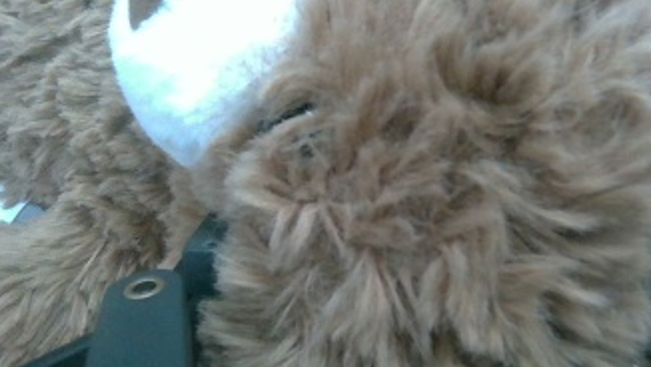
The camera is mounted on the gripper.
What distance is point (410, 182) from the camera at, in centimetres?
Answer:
Roughly 6.4 cm.
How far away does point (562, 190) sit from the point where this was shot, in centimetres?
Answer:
Around 6.1 cm.
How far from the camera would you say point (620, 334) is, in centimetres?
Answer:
It's about 6.0 cm away.
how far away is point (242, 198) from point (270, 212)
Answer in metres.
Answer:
Approximately 0.005 m.
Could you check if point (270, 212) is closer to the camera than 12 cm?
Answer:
yes
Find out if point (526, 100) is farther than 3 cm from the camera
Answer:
yes
